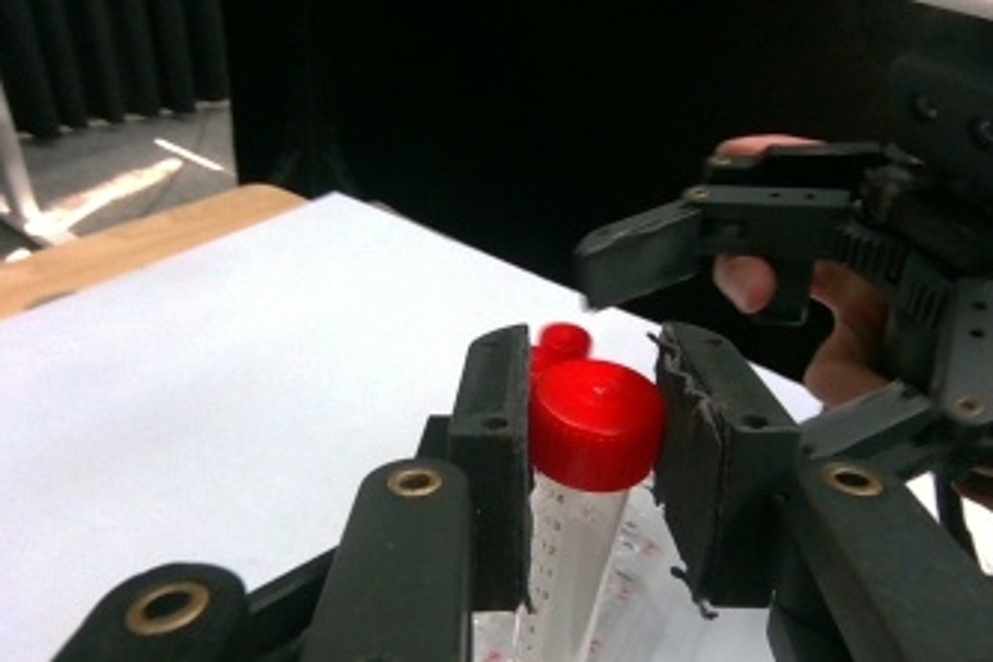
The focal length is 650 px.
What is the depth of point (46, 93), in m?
1.86
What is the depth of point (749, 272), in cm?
20.4
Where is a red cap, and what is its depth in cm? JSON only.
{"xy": [597, 410], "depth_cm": 8.6}
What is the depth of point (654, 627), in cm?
29.6
